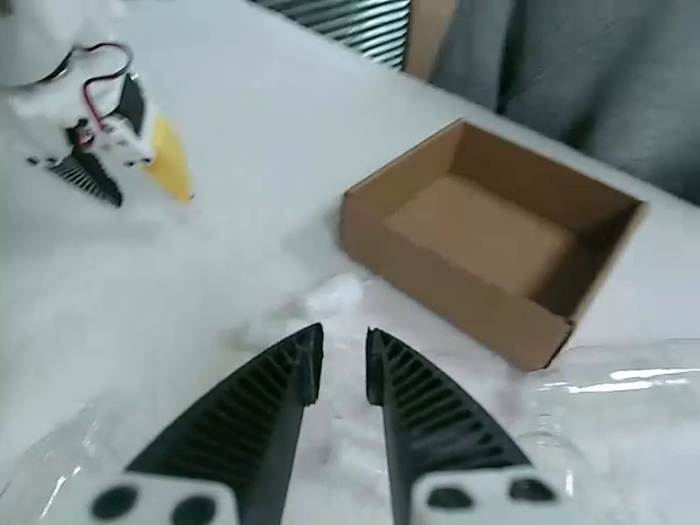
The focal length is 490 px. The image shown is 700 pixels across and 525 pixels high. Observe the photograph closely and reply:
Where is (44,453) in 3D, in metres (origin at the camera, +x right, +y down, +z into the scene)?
(-0.151, 0.091, 0.236)

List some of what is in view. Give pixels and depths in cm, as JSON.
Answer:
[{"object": "cardboard box", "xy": [491, 235], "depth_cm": 37.8}]

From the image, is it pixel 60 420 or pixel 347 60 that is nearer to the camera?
pixel 60 420

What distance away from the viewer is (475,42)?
20.84 inches

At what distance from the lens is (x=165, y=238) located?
0.33 meters

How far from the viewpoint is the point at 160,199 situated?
35.4 centimetres

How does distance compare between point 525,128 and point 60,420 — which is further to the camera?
point 525,128

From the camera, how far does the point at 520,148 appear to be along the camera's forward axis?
375 mm

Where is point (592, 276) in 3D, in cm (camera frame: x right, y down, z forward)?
(17.0, 1.0, 35.9)

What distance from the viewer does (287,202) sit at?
369 millimetres

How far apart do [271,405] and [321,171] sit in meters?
0.32

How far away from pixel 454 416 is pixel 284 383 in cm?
3.7

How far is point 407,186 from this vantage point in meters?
0.38

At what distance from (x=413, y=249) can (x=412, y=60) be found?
37.8 centimetres

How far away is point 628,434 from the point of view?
0.908 ft

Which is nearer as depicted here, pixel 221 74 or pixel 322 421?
pixel 322 421

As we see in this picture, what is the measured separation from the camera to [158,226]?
337mm

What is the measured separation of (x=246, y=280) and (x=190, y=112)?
20.1 cm
